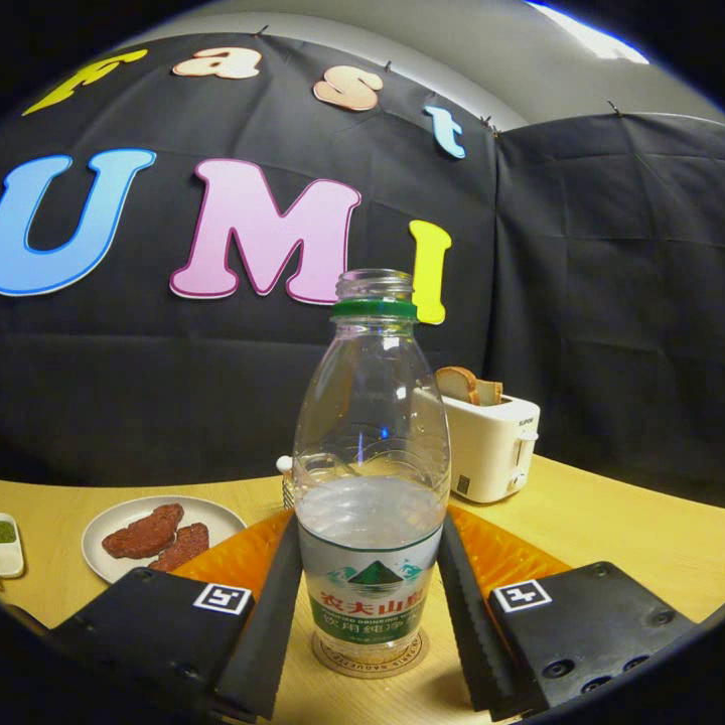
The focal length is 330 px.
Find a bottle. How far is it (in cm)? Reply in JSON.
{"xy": [373, 473], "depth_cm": 10.3}
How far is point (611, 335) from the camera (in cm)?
80.2
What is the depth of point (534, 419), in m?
0.44
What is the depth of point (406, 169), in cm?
71.1
